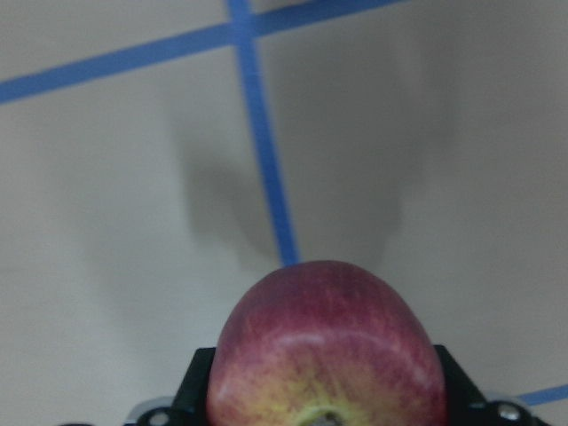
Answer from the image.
[INFO] sensor-to-pixel 304,324 distance: 11.3 cm
[INFO] pixel 172,309 ↔ pixel 304,324 distance: 13.4 cm
[INFO] pixel 166,368 depth (from camera): 23.7 cm
[INFO] pixel 172,309 depth value: 22.7 cm
